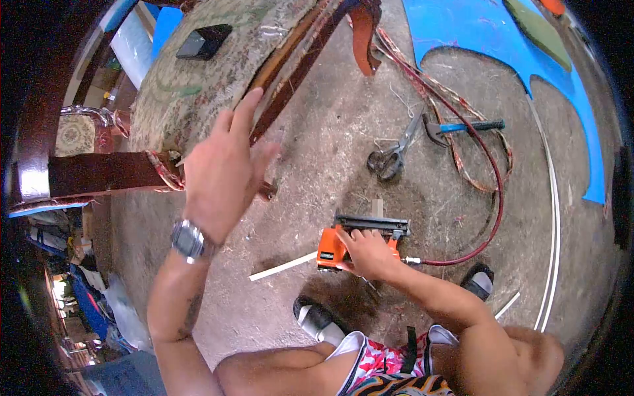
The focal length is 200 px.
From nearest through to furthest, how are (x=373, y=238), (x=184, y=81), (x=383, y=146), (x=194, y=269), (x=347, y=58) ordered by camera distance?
(x=194, y=269)
(x=184, y=81)
(x=373, y=238)
(x=383, y=146)
(x=347, y=58)

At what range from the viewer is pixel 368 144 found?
534 mm

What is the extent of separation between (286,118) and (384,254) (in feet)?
1.651

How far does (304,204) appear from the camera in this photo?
23.02 inches

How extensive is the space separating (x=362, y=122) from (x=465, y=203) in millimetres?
368

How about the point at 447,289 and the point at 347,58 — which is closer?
the point at 447,289

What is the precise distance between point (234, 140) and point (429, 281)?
0.360 metres

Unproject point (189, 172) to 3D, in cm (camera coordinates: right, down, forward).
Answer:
(-12.5, -2.3, 16.3)

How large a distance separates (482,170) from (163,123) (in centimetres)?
75.6

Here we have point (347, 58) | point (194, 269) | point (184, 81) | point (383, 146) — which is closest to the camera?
point (194, 269)

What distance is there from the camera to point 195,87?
0.799 feet

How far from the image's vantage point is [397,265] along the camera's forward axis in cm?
33.9

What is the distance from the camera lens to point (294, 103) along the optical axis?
61.7 centimetres

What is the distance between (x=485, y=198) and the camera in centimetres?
42.3

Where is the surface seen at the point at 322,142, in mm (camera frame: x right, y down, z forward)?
(7, -159, 577)

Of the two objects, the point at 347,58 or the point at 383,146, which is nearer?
the point at 383,146

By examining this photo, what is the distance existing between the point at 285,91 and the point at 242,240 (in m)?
0.541

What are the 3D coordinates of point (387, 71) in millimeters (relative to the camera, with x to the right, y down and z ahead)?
(211, -399, 527)

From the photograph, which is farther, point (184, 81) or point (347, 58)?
point (347, 58)

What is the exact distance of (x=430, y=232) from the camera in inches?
18.65

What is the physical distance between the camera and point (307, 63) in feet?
0.824

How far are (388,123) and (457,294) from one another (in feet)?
1.512

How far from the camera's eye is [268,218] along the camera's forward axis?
624 mm
